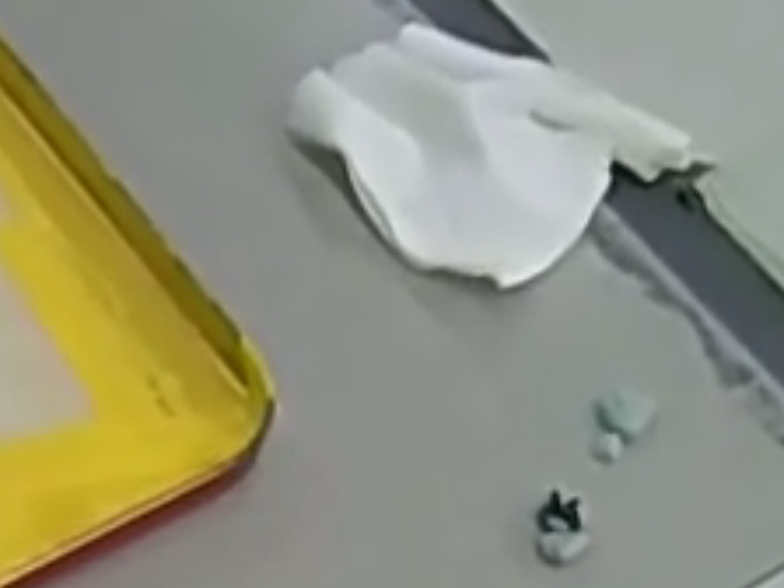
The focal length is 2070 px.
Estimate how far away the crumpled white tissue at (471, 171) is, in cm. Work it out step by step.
Edge pixels: (291, 100), (698, 161)
Actual span ≈ 9.9 cm
Span in pixels = sqrt((698 - 291)^2 + (161 - 100)^2) = 412 px
Distance from the camera = focal length * actual span / span in pixels = 2070 * 9.9 / 412 = 49.7 cm
